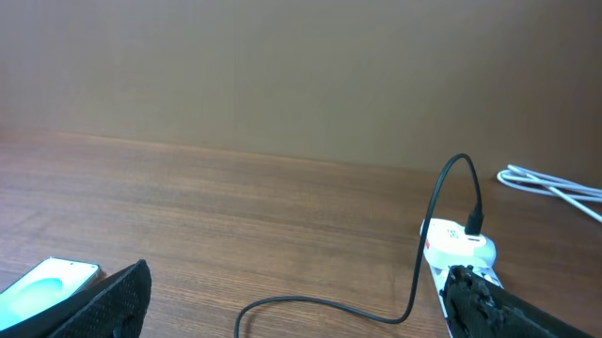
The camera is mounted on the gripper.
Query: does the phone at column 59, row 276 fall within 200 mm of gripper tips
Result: No.
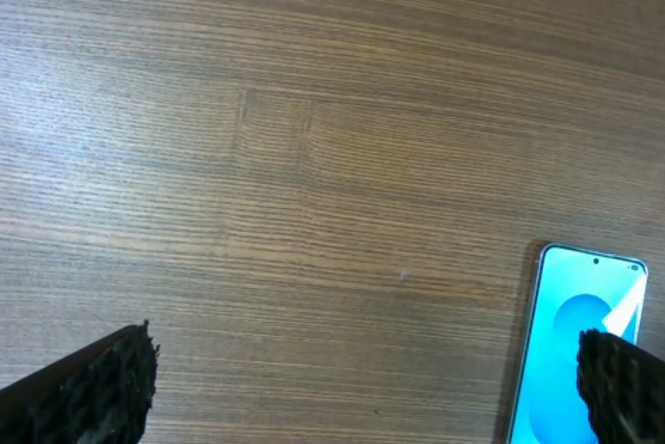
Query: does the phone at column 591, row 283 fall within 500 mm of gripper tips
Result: Yes.
